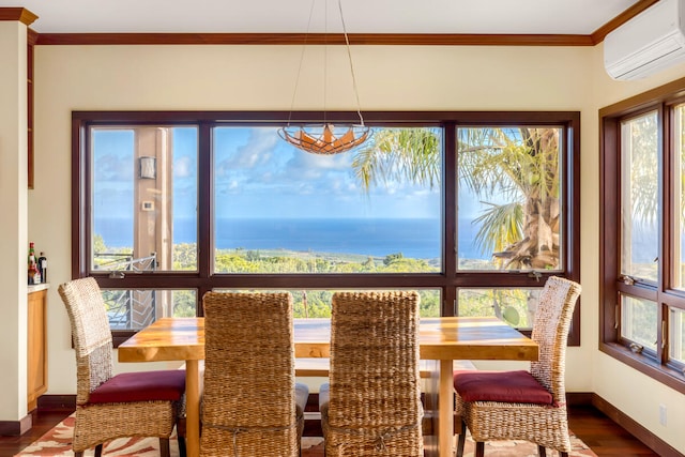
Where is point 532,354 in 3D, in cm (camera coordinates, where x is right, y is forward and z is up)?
(91, 258, -60)

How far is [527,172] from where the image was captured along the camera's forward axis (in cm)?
406

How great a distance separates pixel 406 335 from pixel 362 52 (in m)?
2.38

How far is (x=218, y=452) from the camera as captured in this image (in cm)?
240

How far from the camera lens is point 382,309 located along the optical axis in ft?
7.47

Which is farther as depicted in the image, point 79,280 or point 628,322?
point 628,322

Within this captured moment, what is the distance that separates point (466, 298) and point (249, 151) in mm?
1968

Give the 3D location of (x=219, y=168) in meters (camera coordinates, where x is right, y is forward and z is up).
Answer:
(-0.92, 4.06, 0.45)

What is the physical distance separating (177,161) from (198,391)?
1960 millimetres

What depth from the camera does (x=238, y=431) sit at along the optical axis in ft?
7.82

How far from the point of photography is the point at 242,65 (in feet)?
12.9

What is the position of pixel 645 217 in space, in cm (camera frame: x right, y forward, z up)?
(197, 350, 7)

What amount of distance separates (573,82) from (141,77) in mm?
3154

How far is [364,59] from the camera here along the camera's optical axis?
3.93 meters

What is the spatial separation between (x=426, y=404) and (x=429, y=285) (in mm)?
1154

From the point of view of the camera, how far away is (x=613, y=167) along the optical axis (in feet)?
12.6

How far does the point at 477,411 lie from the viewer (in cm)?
268

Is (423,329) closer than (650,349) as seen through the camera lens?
Yes

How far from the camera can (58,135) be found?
391cm

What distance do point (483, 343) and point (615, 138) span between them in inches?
84.1

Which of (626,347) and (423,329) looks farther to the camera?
(626,347)
